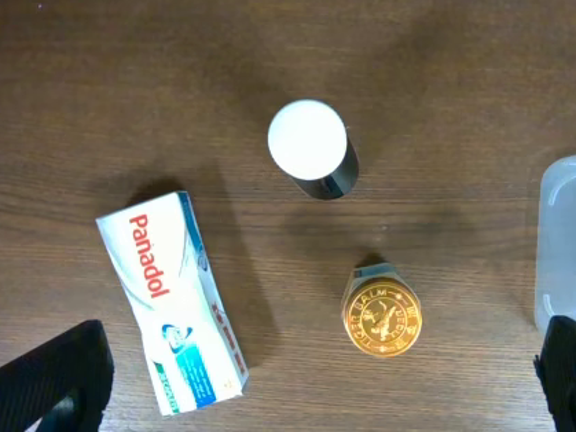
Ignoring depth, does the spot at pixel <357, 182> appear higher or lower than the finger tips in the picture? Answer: higher
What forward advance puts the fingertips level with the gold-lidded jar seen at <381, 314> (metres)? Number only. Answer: 0.103
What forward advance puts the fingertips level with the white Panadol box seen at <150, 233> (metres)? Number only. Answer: 0.144
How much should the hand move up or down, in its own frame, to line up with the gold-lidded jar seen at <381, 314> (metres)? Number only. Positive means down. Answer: 0.085
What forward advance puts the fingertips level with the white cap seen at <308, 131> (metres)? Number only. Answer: 0.090
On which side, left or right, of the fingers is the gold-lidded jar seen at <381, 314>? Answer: right
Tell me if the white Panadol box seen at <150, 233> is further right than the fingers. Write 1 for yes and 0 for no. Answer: 0
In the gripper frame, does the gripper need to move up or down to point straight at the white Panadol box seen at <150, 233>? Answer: down
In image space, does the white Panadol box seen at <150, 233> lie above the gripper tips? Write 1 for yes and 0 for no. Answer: 1
